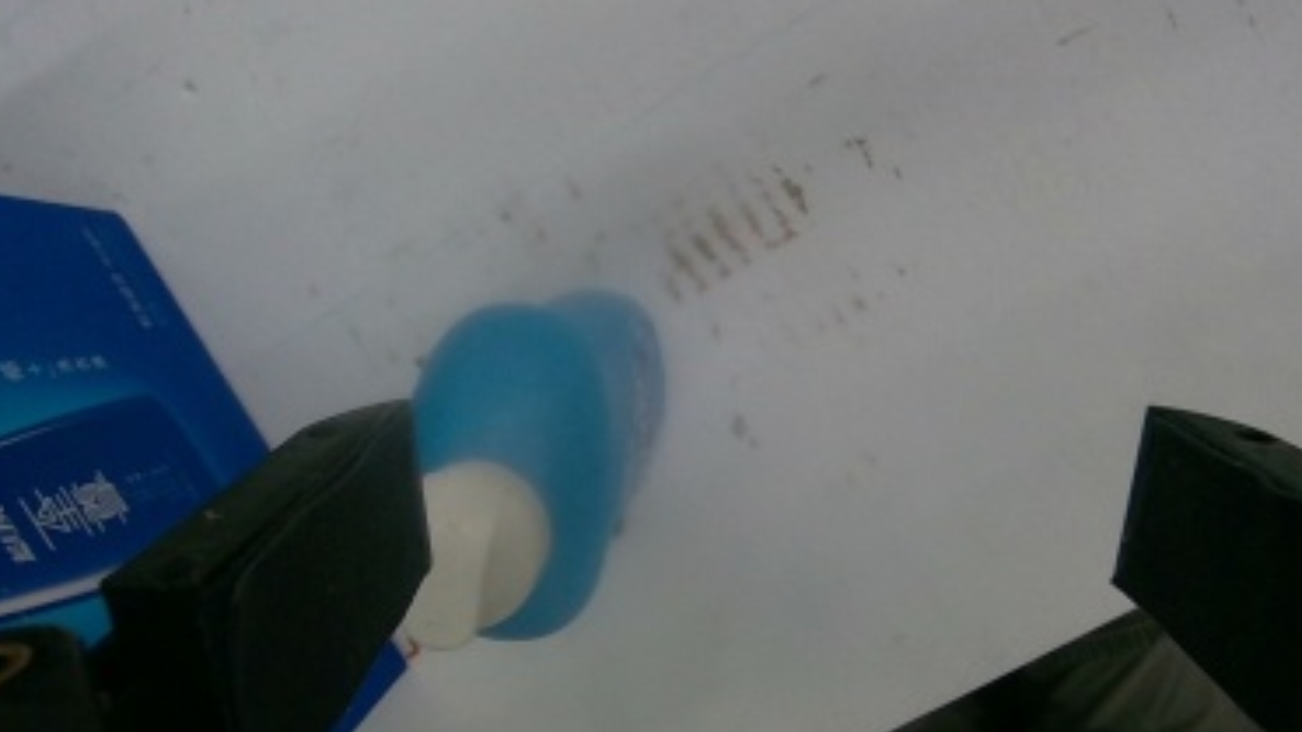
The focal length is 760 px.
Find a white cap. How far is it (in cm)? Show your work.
Position in the image: (484, 509)
Opposite edges: (469, 638), (494, 465)
Apparent size = √((494 - 469)² + (638 - 465)²) = 175 px
True size ≈ 3.5 cm
Depth = focal length · true size / apparent size = 760 · 3.5 / 175 = 15.2 cm
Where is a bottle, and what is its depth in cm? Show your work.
Position in the image: (540, 380)
Opposite edges: (531, 635), (541, 306)
Apparent size = √((541 - 531)² + (635 - 306)²) = 329 px
True size ≈ 7.8 cm
Depth = focal length · true size / apparent size = 760 · 7.8 / 329 = 18.0 cm
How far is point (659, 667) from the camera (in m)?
0.36
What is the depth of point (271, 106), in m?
0.33
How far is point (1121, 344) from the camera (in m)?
0.33
